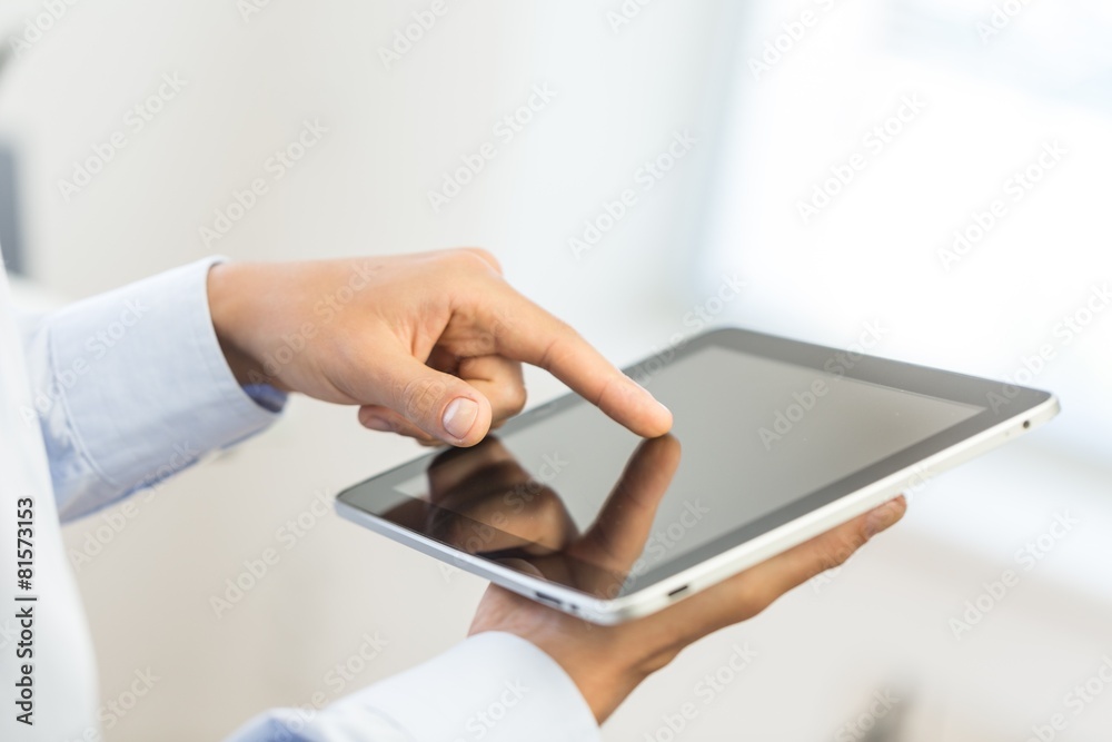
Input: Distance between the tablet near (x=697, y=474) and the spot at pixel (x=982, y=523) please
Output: 31.5cm.
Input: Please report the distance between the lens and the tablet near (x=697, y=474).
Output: 64.3cm.
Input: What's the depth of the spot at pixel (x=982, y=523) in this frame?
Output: 90.1cm.
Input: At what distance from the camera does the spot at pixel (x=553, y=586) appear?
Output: 58.0cm.
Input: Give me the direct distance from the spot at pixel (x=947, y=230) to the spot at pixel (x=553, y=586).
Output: 45.9cm.
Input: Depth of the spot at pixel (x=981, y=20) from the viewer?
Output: 93.1cm.
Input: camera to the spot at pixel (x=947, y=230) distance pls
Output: 94.9cm.
